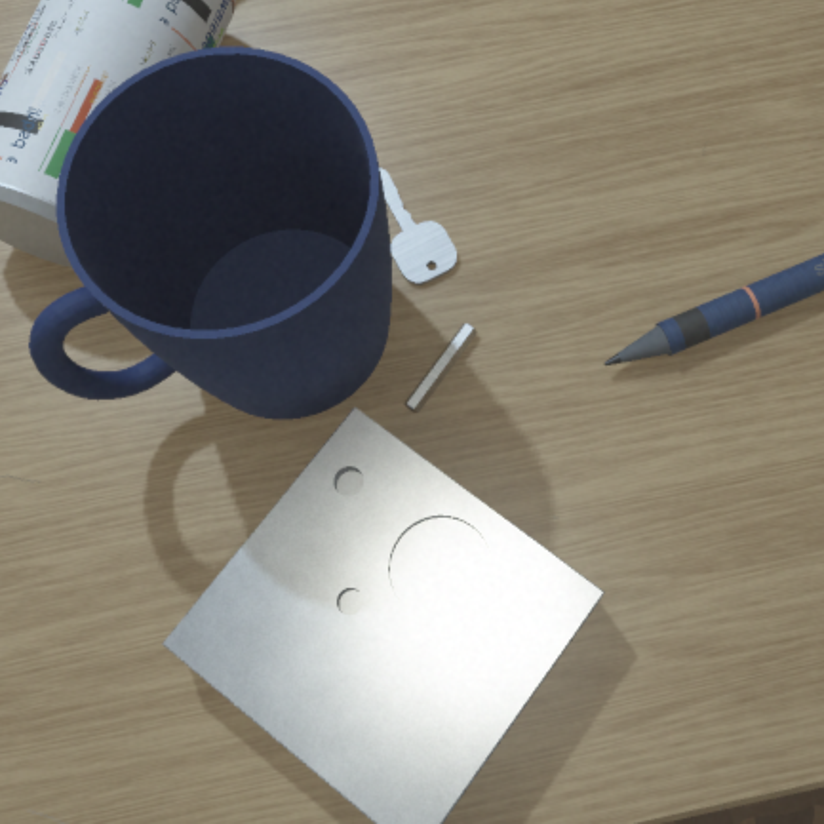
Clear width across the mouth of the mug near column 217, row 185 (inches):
4
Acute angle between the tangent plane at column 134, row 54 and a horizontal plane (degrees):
38
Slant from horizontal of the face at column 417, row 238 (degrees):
0
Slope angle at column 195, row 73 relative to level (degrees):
89
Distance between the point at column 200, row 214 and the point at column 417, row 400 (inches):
4
